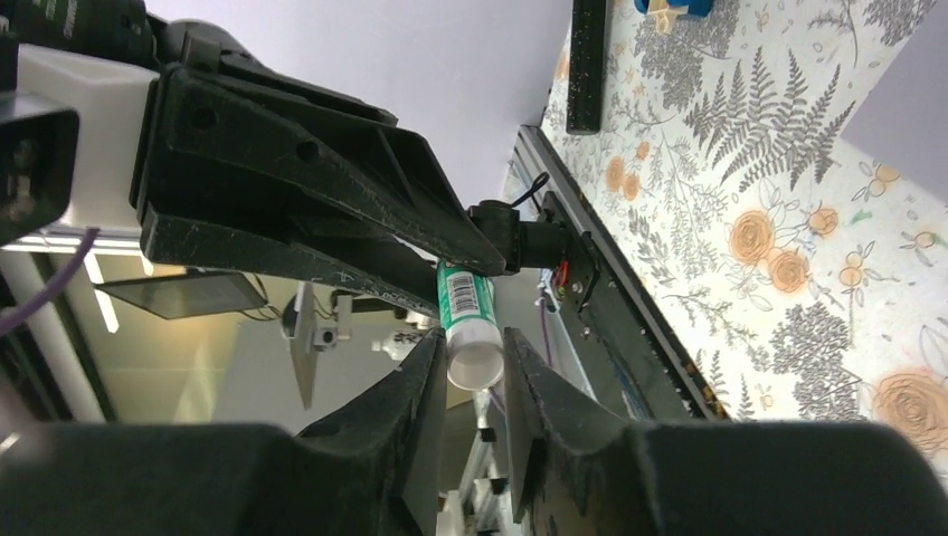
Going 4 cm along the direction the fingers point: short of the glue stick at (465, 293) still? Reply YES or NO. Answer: NO
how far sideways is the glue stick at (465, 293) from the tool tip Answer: 0.4 cm left
